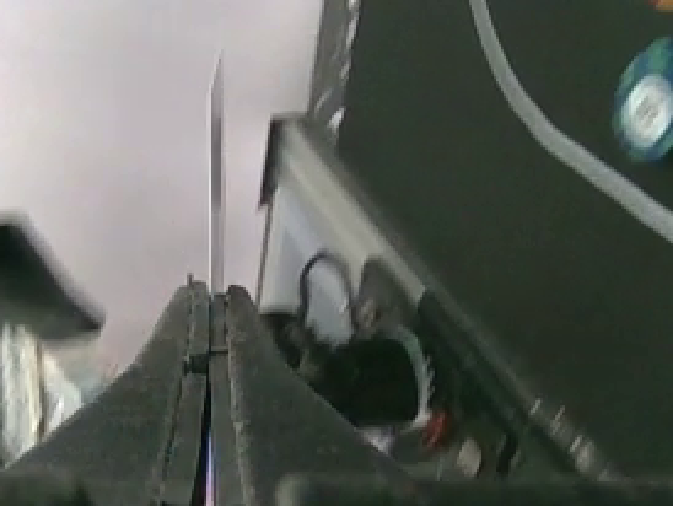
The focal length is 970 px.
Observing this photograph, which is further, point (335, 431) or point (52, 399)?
point (52, 399)

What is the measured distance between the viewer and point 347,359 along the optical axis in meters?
0.62

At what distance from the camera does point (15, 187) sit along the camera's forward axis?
2.682ft

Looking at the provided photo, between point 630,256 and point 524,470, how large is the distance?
16.3cm

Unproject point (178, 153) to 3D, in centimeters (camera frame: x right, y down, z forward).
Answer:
(-14.4, -9.0, 86.0)

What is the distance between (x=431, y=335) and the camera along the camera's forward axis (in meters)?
0.65

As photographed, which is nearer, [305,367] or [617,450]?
[617,450]

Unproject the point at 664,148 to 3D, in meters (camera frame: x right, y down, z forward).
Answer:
(0.137, -0.045, 0.421)

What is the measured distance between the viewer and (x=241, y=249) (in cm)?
95.1

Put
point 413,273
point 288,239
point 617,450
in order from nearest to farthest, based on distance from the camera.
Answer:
point 617,450
point 413,273
point 288,239

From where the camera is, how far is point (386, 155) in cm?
69.0

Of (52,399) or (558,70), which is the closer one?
(52,399)

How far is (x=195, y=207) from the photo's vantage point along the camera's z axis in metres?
0.90

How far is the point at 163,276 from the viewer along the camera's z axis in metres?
0.93

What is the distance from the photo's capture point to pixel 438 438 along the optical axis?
65.6cm

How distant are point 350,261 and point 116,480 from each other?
27.28 inches

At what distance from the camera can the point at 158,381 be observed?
4.01 inches

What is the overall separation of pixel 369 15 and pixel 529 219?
0.23 m

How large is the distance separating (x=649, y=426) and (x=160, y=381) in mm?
408

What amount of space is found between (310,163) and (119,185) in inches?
7.01

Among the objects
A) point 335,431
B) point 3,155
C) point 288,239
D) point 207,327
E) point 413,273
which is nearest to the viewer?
point 335,431

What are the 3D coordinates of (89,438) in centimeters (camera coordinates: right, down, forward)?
(-2.2, 1.7, 8.6)

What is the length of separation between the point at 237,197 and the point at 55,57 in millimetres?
229
